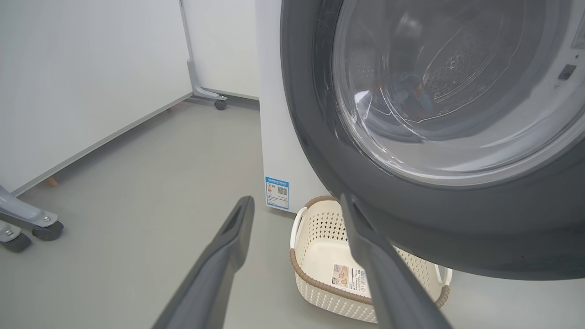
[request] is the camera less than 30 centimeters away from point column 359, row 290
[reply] No.
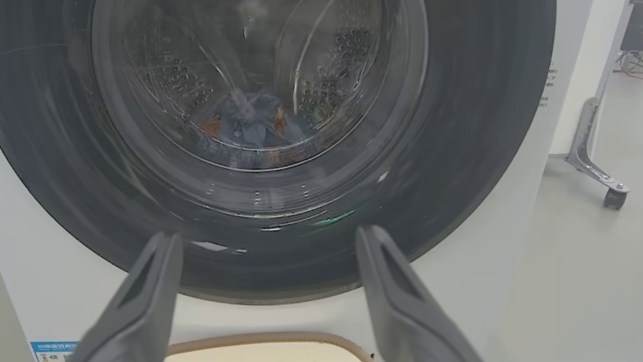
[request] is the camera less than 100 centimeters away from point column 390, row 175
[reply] Yes.
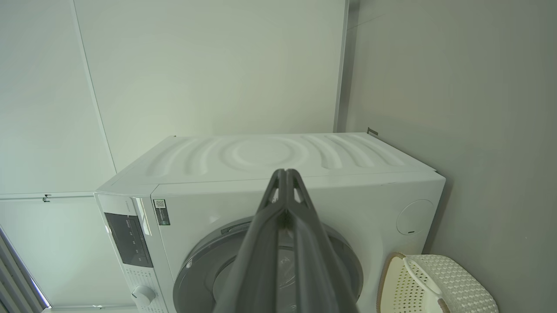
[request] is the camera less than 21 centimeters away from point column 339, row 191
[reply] No.
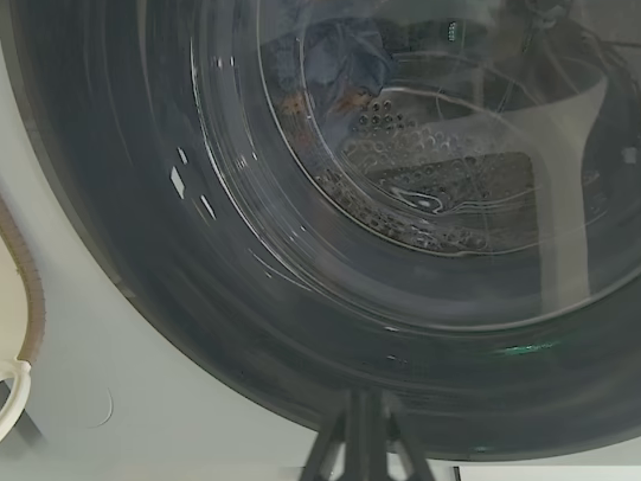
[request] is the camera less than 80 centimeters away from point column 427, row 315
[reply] Yes.
